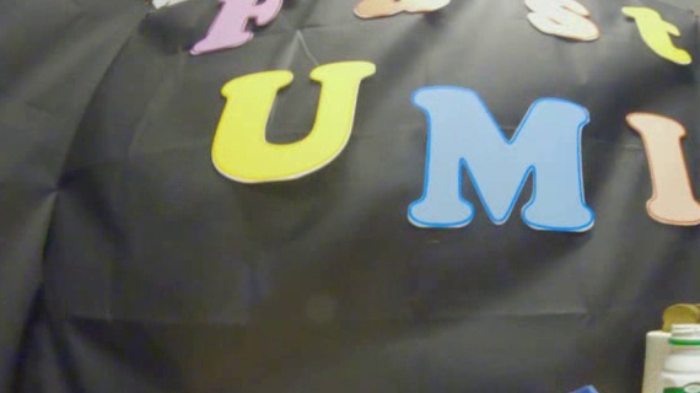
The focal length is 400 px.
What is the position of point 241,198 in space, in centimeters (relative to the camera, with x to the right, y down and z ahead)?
(-22.0, -0.5, 79.0)

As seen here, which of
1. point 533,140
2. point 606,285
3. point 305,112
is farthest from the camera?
point 305,112

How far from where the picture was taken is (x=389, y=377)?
2.071 ft

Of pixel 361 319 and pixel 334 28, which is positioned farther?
pixel 334 28

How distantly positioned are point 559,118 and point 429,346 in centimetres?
57.4

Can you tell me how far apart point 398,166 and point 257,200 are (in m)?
0.282

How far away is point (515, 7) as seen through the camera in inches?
32.42

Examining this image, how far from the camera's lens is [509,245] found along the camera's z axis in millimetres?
665

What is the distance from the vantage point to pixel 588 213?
0.652 meters

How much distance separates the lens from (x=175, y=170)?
33.61 inches

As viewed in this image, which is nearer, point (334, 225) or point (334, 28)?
point (334, 225)

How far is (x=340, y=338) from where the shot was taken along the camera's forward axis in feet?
2.198

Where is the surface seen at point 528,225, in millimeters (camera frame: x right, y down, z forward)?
(319, 50, 666)

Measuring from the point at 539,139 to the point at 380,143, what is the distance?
309mm

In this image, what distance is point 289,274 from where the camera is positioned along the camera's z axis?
2.376ft

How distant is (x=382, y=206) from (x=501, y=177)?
0.753ft

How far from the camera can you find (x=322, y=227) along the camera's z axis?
2.426 ft

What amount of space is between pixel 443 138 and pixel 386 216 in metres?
0.205

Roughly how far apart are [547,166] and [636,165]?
0.207 meters

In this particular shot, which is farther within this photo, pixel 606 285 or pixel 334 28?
pixel 334 28

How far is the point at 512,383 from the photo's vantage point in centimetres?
58.4

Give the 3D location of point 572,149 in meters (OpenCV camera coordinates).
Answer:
(0.423, -0.129, 0.697)

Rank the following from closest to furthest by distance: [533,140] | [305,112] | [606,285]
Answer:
[606,285]
[533,140]
[305,112]
